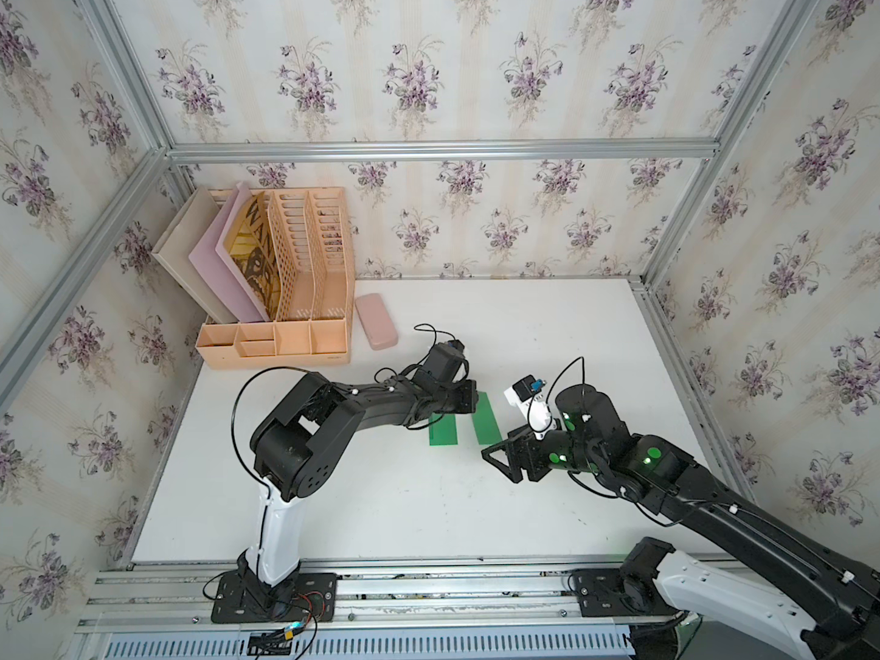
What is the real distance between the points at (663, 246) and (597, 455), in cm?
82.3
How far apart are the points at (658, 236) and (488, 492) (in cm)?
81.2
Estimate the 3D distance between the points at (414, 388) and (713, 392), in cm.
75.0
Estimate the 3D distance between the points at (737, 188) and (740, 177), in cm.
2.3
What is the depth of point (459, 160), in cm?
102.9
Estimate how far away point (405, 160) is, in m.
1.02
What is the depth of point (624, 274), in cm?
128.5
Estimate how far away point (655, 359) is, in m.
1.08
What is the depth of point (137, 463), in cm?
87.6
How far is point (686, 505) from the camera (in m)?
0.50
